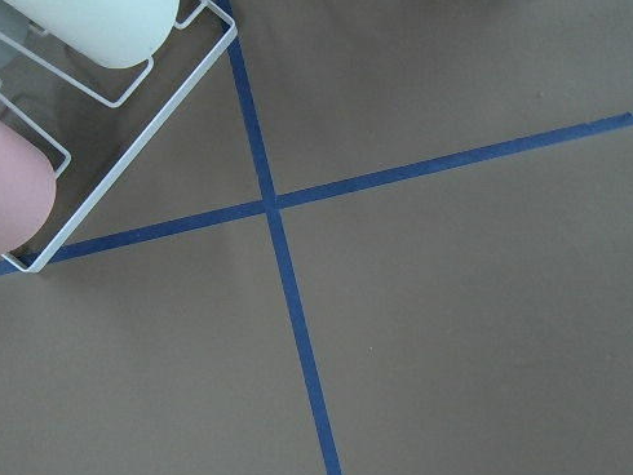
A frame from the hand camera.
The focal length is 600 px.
<question>How far is pixel (482,118) from where the picture was taken in mm?</question>
<answer>~429 mm</answer>
<question>distance from camera to pixel (36,116) in mm?</question>
<answer>~434 mm</answer>
<question>Measure how far pixel (482,118) and pixel (618,389) are from each other. Measure in mm.</question>
<answer>~212 mm</answer>
<question>need distance pixel (485,62) to pixel (36,116)
Measure in mm.</question>
<answer>~320 mm</answer>
<question>Please tell me the depth of pixel (100,252) as seen from the camera. Measure in mm.</question>
<answer>~423 mm</answer>
